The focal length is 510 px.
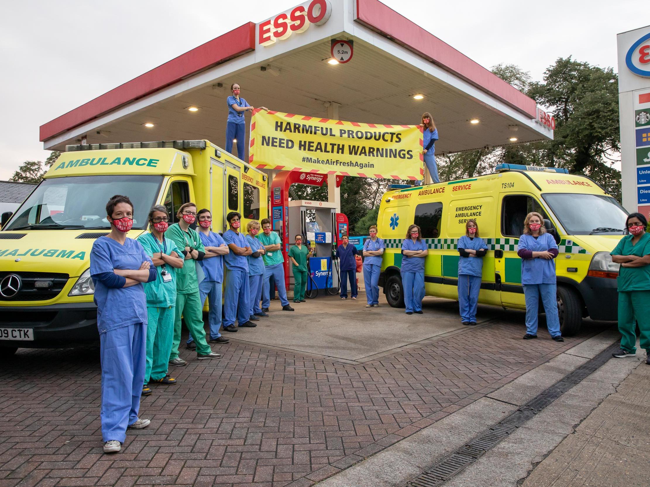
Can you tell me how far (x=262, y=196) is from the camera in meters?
10.1

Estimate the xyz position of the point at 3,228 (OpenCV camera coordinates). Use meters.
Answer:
(-4.13, -0.20, 6.51)

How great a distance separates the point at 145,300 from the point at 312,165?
22.0 ft

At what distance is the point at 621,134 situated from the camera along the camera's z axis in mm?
11102

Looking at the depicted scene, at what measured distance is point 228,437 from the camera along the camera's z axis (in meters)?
3.78

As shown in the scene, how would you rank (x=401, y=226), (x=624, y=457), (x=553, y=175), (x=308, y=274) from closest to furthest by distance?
(x=624, y=457), (x=553, y=175), (x=401, y=226), (x=308, y=274)

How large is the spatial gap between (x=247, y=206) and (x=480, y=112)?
9820 mm

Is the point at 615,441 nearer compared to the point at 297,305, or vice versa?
the point at 615,441

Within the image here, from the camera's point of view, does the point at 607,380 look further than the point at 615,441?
Yes

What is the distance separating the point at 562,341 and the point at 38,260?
6.71 metres

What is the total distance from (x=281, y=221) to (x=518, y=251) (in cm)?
689

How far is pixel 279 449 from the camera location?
3.58 metres

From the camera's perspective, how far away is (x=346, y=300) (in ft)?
42.4

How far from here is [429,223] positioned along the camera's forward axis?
10.1 metres

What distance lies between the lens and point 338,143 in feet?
34.3

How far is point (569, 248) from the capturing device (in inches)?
291

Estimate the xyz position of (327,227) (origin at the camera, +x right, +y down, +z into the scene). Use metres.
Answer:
(0.07, -0.46, 14.17)

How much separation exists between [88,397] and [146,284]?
4.23ft

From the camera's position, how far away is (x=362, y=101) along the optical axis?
14.9 meters

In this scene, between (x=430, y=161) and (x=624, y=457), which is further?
(x=430, y=161)

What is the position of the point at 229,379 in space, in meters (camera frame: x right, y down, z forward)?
(-1.00, 1.43, 5.32)

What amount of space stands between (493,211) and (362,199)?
3521 cm

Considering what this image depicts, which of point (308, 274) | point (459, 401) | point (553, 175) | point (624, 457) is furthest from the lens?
point (308, 274)
